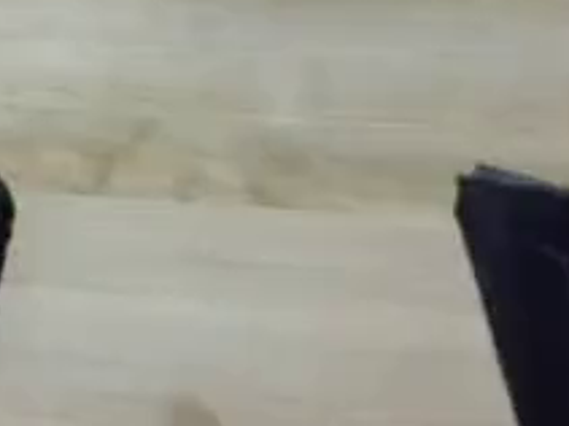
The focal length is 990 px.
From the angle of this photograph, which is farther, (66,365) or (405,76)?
(405,76)

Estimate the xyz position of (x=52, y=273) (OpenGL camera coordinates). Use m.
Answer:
(-0.097, -0.025, -0.412)

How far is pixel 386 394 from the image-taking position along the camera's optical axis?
390 mm

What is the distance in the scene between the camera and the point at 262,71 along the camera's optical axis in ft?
1.561

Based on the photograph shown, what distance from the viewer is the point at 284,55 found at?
0.482 m

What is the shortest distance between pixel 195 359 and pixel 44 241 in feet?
0.280

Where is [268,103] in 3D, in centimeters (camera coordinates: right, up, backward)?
(-0.8, 5.2, -46.5)

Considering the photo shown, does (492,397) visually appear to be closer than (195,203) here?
Yes

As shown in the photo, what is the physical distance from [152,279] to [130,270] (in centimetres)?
1.0

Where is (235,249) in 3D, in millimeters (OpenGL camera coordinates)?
(-21, -15, -422)

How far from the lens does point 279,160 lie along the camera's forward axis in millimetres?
447

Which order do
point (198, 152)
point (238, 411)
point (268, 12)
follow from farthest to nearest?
1. point (268, 12)
2. point (198, 152)
3. point (238, 411)

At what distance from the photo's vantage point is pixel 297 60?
48.0 cm

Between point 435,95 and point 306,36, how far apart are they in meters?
0.071

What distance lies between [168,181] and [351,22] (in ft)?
0.433

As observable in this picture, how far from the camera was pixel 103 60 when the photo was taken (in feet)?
1.560

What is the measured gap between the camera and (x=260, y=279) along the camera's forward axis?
16.31 inches

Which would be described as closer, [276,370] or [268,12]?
[276,370]

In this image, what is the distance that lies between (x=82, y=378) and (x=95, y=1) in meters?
0.206

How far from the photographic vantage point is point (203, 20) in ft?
1.616

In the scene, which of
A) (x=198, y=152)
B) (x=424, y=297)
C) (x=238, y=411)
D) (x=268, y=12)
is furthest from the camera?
(x=268, y=12)

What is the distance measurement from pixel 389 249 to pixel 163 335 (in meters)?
0.102

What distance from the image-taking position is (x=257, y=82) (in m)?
0.472
